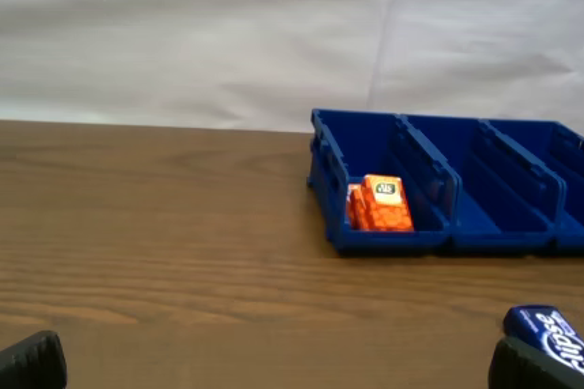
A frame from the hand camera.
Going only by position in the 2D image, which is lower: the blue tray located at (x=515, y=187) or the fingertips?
The fingertips
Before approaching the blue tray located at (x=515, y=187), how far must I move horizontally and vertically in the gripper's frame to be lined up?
0.222 metres right, 0.108 metres down
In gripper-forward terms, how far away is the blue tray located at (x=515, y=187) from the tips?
Approximately 0.337 metres
